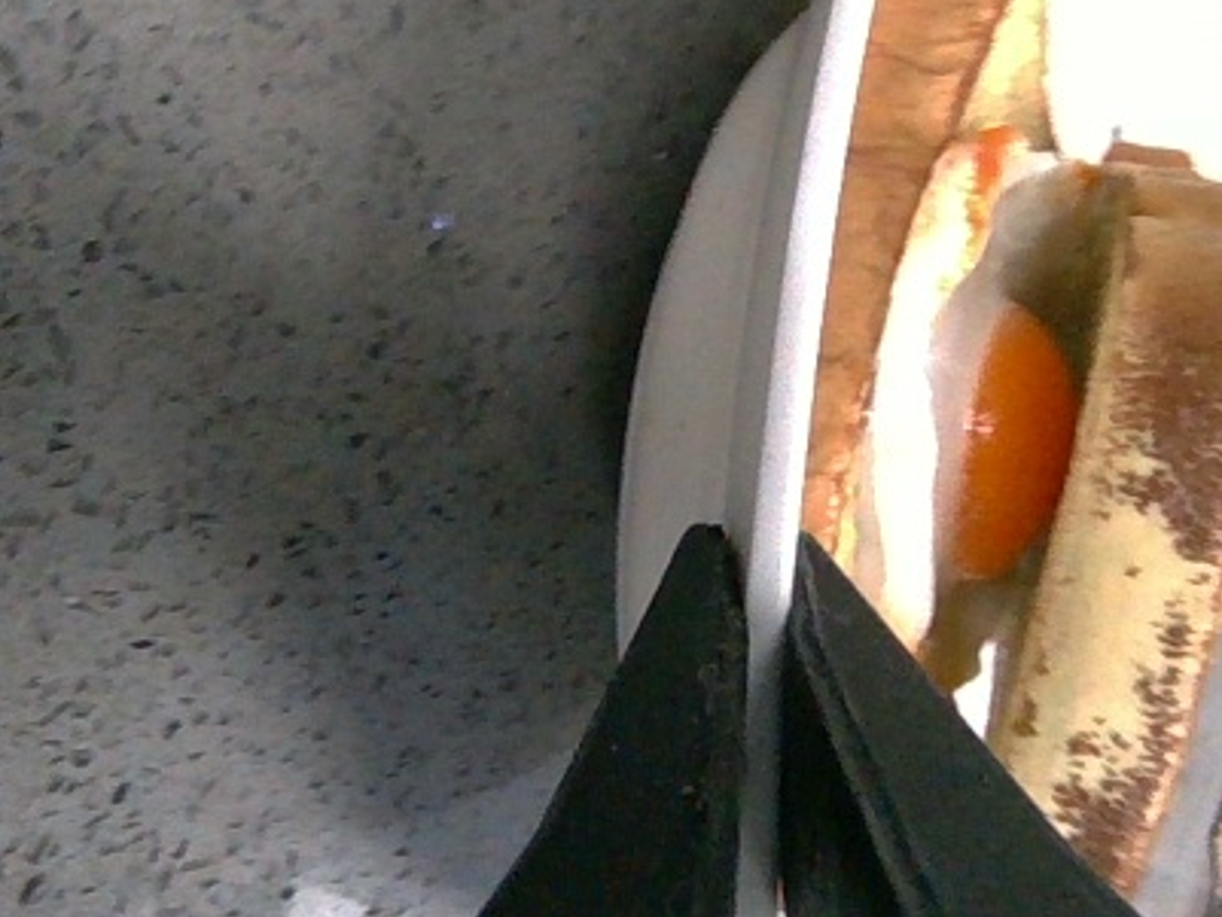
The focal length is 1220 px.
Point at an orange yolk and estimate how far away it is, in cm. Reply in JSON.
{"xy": [1022, 418], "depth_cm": 15.3}
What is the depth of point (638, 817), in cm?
6.8
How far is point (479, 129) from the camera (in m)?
0.15
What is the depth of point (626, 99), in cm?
17.0
